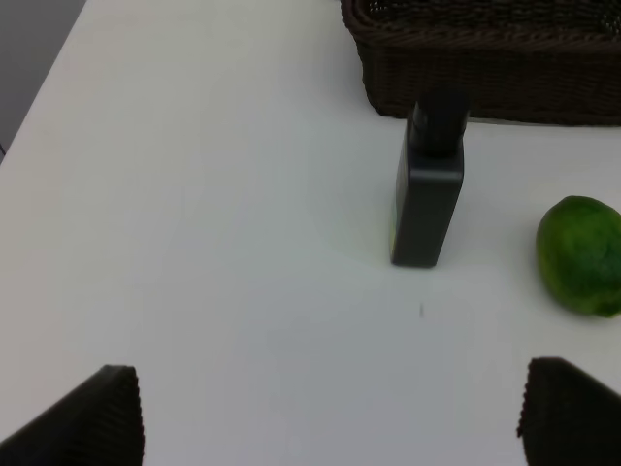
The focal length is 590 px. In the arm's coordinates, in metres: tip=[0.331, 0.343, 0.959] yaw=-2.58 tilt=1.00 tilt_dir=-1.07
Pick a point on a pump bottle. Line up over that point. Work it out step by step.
Pump bottle: pixel (429, 195)
Where the gripper would land: below the picture
Gap right in the picture ≈ 0.082 m
Gap up in the picture ≈ 0.176 m
Picture right, in the arm's axes = (cos(yaw), sin(yaw)) = (cos(-2.58), sin(-2.58)) = (-0.846, -0.533)
Picture up, in the arm's axes = (-sin(yaw), cos(yaw)) = (0.533, -0.846)
Move = gap right × picture right + gap up × picture up = 0.082 × (-0.846, -0.533) + 0.176 × (0.533, -0.846) = (0.024, -0.193) m
New position = tip + move = (0.331, 0.343) + (0.024, -0.193) = (0.355, 0.150) m
Length of the move = √(0.024² + (-0.193)²) = 0.194 m
Already lined up (within 0.02 m)? 0.194 ≥ 0.02, so no
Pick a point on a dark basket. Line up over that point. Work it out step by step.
Dark basket: pixel (486, 68)
Where the gripper would land: below the picture
Gap right in the picture ≈ 0.151 m
Gap up in the picture ≈ 0.322 m
Picture right, in the arm's axes = (cos(yaw), sin(yaw)) = (cos(-2.58), sin(-2.58)) = (-0.846, -0.533)
Picture up, in the arm's axes = (-sin(yaw), cos(yaw)) = (0.533, -0.846)
Move = gap right × picture right + gap up × picture up = 0.151 × (-0.846, -0.533) + 0.322 × (0.533, -0.846) = (0.044, -0.353) m
New position = tip + move = (0.331, 0.343) + (0.044, -0.353) = (0.375, -0.010) m
Length of the move = √(0.044² + (-0.353)²) = 0.356 m
Already lined up (within 0.02 m)? 0.356 ≥ 0.02, so no
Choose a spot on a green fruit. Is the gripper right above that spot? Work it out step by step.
Green fruit: pixel (582, 254)
Where the gripper would land: below the picture
Gap right in the picture ≈ 0.188 m
Gap up in the picture ≈ 0.157 m
Picture right, in the arm's axes = (cos(yaw), sin(yaw)) = (cos(-2.58), sin(-2.58)) = (-0.846, -0.533)
Picture up, in the arm's axes = (-sin(yaw), cos(yaw)) = (0.533, -0.846)
Move = gap right × picture right + gap up × picture up = 0.188 × (-0.846, -0.533) + 0.157 × (0.533, -0.846) = (-0.075, -0.233) m
New position = tip + move = (0.331, 0.343) + (-0.075, -0.233) = (0.256, 0.110) m
Length of the move = √((-0.075)² + (-0.233)²) = 0.245 m
Lined up (within 0.02 m)? 0.245 ≥ 0.02, so no
